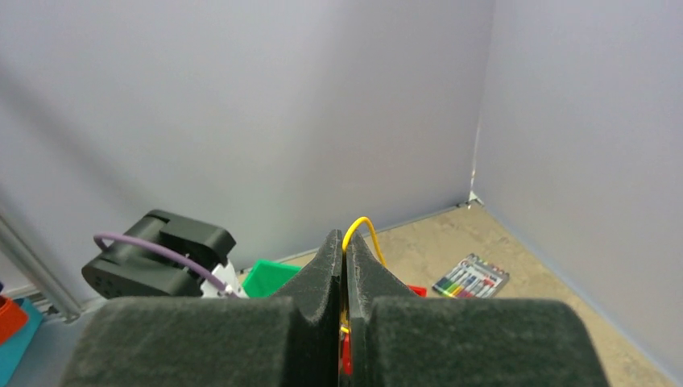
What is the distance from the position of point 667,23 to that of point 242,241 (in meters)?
0.851

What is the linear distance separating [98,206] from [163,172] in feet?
0.493

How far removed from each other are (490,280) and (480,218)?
8.77 inches

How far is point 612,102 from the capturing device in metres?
0.534

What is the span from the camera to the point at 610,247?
1.991 feet

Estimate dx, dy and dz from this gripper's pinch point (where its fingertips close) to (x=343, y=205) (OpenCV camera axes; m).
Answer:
(-0.010, 0.000, 0.744)

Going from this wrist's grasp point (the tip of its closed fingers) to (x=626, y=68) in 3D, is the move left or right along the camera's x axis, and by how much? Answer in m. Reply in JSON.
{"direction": "right", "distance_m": 0.405}

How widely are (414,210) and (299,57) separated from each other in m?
0.517

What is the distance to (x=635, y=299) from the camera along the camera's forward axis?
1.925 feet

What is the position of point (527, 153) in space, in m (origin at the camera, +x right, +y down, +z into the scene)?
(0.385, -0.098, 0.745)

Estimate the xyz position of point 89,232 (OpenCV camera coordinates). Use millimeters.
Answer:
(-544, 70, 728)

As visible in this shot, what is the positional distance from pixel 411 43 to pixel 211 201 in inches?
21.55

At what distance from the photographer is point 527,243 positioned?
0.819 meters

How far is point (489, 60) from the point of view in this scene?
0.781 meters

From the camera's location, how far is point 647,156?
1.659ft

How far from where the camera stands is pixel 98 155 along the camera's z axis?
25.63 inches

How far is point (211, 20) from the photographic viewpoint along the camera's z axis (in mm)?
592

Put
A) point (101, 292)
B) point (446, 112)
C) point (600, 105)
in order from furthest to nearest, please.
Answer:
1. point (446, 112)
2. point (600, 105)
3. point (101, 292)

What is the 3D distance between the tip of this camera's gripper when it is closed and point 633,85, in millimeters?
568

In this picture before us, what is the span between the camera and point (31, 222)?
681 mm

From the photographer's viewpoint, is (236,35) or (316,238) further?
(316,238)

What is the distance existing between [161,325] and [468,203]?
1024mm

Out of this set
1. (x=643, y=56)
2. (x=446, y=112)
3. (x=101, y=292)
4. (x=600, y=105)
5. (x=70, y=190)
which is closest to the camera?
(x=101, y=292)

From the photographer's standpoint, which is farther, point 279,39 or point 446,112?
point 446,112

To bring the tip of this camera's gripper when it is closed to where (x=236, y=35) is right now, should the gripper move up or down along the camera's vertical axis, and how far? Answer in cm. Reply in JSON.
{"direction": "up", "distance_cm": 30.5}

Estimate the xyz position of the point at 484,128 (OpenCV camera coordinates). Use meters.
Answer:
(0.340, -0.176, 0.870)

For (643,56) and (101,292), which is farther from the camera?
(643,56)
